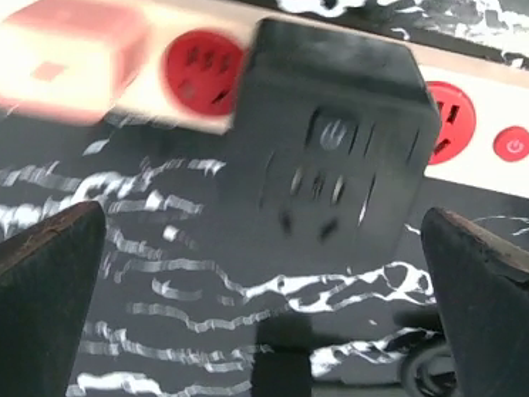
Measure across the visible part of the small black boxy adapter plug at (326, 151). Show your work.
Actual span ≈ 5.8 cm
Edges: (229, 132), (424, 170)
Apparent span = √((424 − 229)² + (170 − 132)²) = 199 px
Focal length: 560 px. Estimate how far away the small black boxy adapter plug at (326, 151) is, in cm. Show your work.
Depth = focal length × actual span / apparent span = 560 × 5.8 / 199 = 16.3 cm
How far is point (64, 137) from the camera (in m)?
0.27
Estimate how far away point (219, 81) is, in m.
0.22
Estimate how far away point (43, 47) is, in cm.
16.9
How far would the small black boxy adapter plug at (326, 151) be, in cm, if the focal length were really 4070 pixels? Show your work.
Depth = focal length × actual span / apparent span = 4070 × 5.8 / 199 = 118.6 cm
